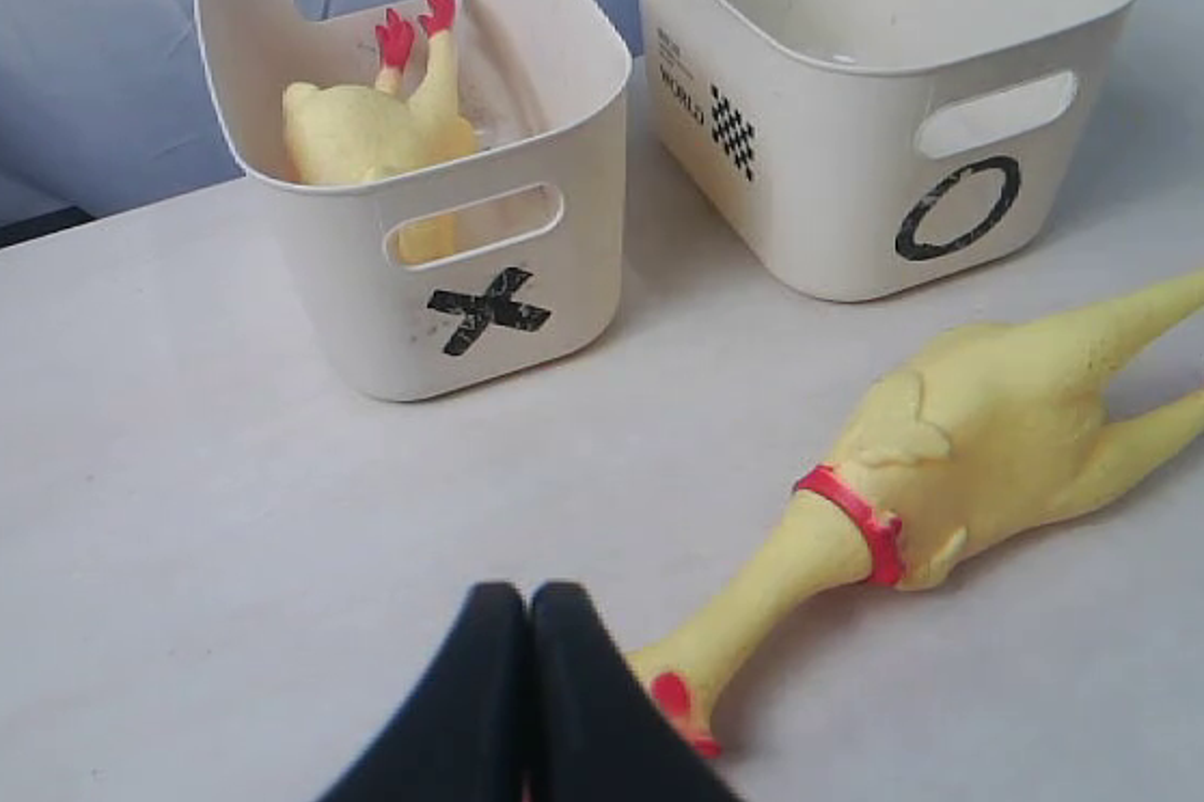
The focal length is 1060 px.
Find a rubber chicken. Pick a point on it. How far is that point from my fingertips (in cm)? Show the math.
Where the fingertips would meet: at (533, 656), depth: about 12.0 cm
Rubber chicken: at (984, 443), depth: about 39.2 cm
Ahead = object depth - fingertip depth = 39.2 - 12.0 = 27.2 cm
Right of the fingertips: about 17.0 cm
Down from the fingertips: about -0.6 cm
Distance = sqrt(ahead^2 + right^2 + down^2) = sqrt(27.2^2 + 17.0^2 + (-0.6)^2) = 32.1 cm
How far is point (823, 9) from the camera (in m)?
0.681
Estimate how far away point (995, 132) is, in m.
0.483
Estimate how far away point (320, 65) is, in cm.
62.7
